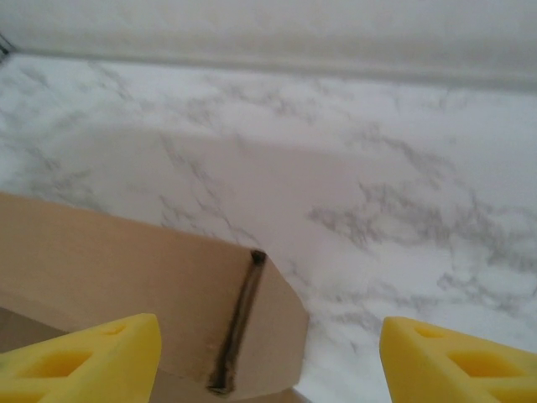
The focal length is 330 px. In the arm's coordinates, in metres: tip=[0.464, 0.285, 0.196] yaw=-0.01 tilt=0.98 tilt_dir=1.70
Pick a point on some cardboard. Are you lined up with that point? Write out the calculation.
Cardboard: pixel (219, 329)
Where the gripper would land if lowered straight down: (318, 372)
Gap right in the picture ≈ -0.027 m
Gap up in the picture ≈ 0.007 m
Picture right, in the arm's axes = (cos(yaw), sin(yaw)) = (cos(-0.01), sin(-0.01)) = (1.000, -0.010)
Picture up, in the arm's axes = (-sin(yaw), cos(yaw)) = (0.010, 1.000)
Move = gap right · picture right + gap up · picture up = -0.027 · (1.000, -0.010) + 0.007 · (0.010, 1.000) = (-0.027, 0.007) m
Goal = tip + move = (0.464, 0.285) + (-0.027, 0.007) = (0.437, 0.292) m
Distance to move = √((-0.027)² + 0.007²) = 0.028 m
Lined up (within 0.02 m)? 0.028 ≥ 0.02, so no
